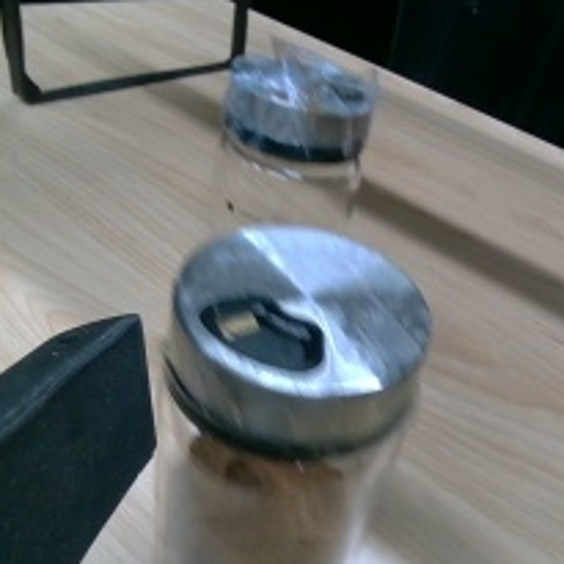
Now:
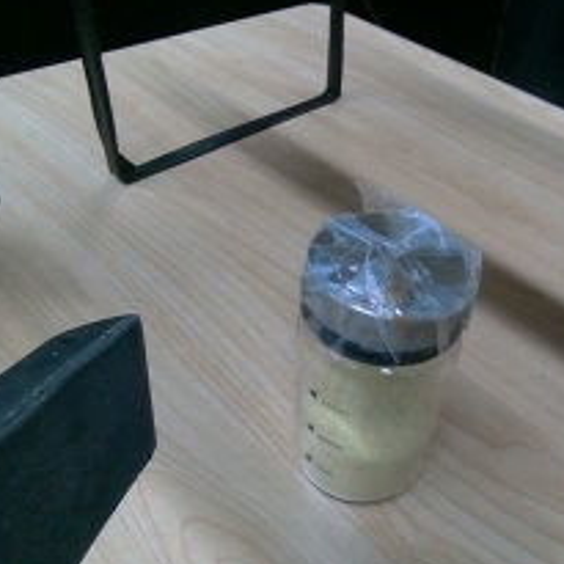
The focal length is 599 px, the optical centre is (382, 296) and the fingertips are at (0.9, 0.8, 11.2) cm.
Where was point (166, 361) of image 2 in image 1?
[74, 234]
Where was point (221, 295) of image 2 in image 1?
[129, 192]
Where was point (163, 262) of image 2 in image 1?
[70, 164]
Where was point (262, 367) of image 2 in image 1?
[172, 244]
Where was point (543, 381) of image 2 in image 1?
[430, 270]
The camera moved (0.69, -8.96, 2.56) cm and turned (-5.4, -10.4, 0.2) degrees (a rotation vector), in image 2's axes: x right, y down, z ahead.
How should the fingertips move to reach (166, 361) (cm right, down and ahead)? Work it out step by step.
In image 1: (74, 234)
Lens distortion: small
Corrected for the turn = (74, 234) rotated by (5.4, 10.4, -0.2) degrees = (198, 183)
Shift in y = 183 - 361 = -178 px
Pixels from centre = 183 - 296 = -113 px
Depth = (focal length × move down - pixels from centre × move ahead) / shift = (599 × (-8.96) - (-113) × 2.56) / (-178) = (-5367.04 - (-289.28)) / (-178) = -5077.76 / (-178) = 28.5 cm
Right of the camera = (x - centre x) × depth / focal length = (166 - 382) × 28.5 / 599 = -10.3 cm
Down from the camera = (y - centre y) × depth / focal length = (361 - 296) × 28.5 / 599 = 3.1 cm
From the fingertips = (right, down, depth) - fingertips = (-10.3, 3.1, 28.5) - (0.9, 0.8, 11.2) = (-11.2, 2.3, 17.3) cm
If I closed now, would that point be between the fingertips? no
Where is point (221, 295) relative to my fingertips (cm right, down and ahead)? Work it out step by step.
In image 1: (129, 192)
Lens distortion: small
Corrected for the turn = (129, 192) rotated by (5.4, 10.4, -0.2) degrees = (245, 141)
Shift in y = 141 - 295 = -154 px
Pixels from centre = 141 - 296 = -155 px
Depth = (focal length × move down - pixels from centre × move ahead) / shift = (599 × (-8.96) - (-155) × 2.56) / (-154) = (-5367.04 - (-396.8)) / (-154) = -4970.24 / (-154) = 32.3 cm
Right of the camera = (x - centre x) × depth / focal length = (221 - 382) × 32.3 / 599 = -8.7 cm
Down from the camera = (y - centre y) × depth / focal length = (295 - 296) × 32.3 / 599 = -0.1 cm
From the fingertips = (right, down, depth) - fingertips = (-8.7, -0.1, 32.3) - (0.9, 0.8, 11.2) = (-9.6, -0.9, 21.1) cm
If I closed now, would that point be between the fingertips? no
